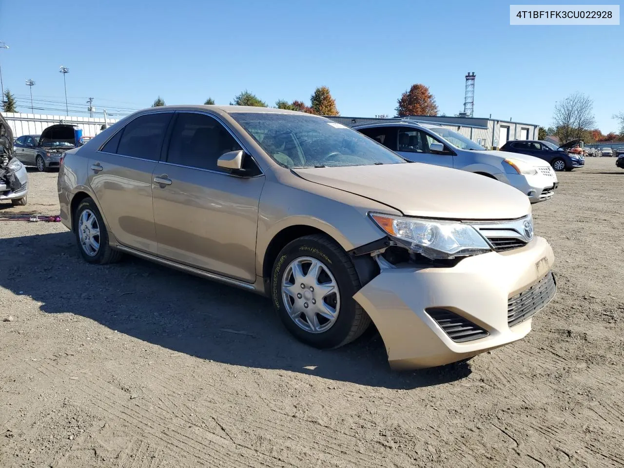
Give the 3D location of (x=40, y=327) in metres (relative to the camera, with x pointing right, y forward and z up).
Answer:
(-2.10, 3.90, -0.72)

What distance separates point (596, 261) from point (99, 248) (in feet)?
18.7

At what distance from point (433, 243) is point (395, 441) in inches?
43.9

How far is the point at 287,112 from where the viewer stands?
16.0 feet

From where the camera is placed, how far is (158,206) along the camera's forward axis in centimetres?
450

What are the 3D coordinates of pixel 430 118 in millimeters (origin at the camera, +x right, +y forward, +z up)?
(11646, 49750, 11406)

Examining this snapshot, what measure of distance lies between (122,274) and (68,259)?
1.04 meters

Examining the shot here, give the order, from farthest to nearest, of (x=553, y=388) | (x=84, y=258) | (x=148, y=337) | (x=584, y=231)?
1. (x=584, y=231)
2. (x=84, y=258)
3. (x=148, y=337)
4. (x=553, y=388)

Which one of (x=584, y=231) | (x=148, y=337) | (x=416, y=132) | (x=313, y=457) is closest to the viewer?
(x=313, y=457)

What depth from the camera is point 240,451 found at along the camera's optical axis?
95.3 inches

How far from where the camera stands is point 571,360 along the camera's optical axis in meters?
3.42

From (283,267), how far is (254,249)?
0.33m

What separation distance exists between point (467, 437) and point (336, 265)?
1226 mm

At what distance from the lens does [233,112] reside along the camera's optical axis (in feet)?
14.4

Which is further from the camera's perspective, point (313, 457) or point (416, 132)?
point (416, 132)

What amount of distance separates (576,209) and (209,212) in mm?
9458

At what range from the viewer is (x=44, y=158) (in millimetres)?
19703

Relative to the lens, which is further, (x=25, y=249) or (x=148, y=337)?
(x=25, y=249)

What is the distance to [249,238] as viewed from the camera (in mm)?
3770

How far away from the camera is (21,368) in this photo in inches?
127

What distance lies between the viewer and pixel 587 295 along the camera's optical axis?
15.5 feet

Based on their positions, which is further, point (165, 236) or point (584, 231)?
point (584, 231)

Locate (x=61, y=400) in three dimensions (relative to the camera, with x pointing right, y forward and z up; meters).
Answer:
(-1.41, 2.85, -0.94)
